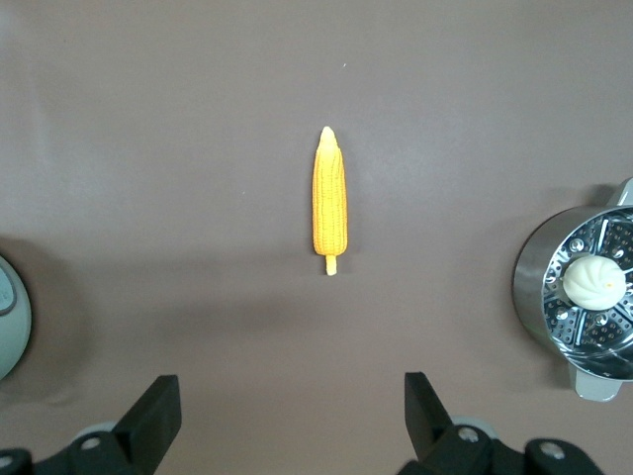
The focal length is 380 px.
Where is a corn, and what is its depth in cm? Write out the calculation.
Position in the image: (328, 190)
Edge pixels: (329, 128), (329, 274)
Span in the image = 274 - 128 = 146 px
Real span ≈ 21.0 cm
Depth = focal length * real span / span in the image = 380 * 21.0 / 146 = 54.7 cm
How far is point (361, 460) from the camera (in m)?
0.60
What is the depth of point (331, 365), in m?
0.59
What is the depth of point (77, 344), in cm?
59.2
